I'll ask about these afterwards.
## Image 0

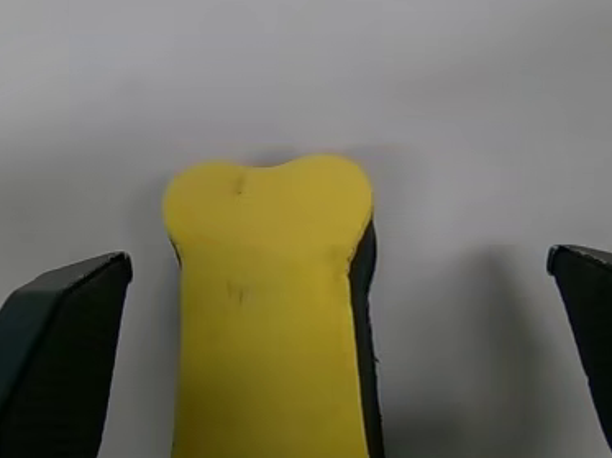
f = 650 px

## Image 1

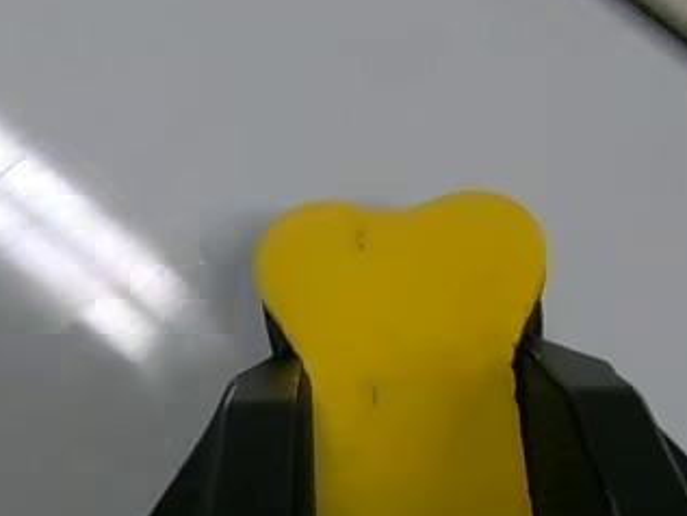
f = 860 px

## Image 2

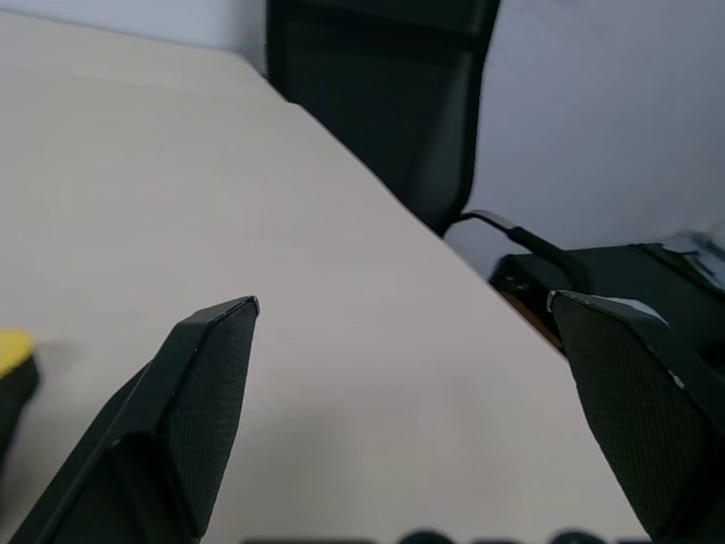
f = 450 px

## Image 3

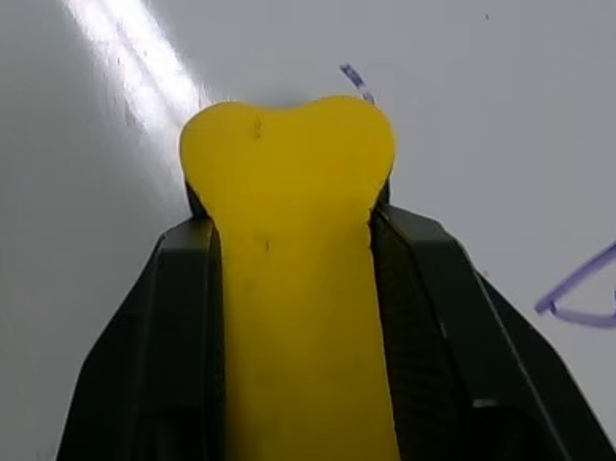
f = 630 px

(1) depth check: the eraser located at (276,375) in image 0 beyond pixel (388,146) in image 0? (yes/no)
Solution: no
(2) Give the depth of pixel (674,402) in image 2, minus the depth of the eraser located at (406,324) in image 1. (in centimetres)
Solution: -3.4
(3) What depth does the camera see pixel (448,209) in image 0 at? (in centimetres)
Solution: 12.6
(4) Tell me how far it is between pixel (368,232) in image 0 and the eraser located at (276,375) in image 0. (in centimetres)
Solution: 3.0
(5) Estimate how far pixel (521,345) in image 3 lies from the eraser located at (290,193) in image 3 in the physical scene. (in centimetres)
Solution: 3.9
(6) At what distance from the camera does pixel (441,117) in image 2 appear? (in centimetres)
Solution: 85.6
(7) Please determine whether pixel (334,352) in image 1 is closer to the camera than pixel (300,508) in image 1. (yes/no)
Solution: no
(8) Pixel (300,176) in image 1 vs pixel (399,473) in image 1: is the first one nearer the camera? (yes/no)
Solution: no
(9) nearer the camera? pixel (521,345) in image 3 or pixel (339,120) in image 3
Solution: pixel (521,345) in image 3
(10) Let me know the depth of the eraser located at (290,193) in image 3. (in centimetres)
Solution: 9.6
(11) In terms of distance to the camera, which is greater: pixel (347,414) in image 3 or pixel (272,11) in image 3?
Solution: pixel (272,11) in image 3
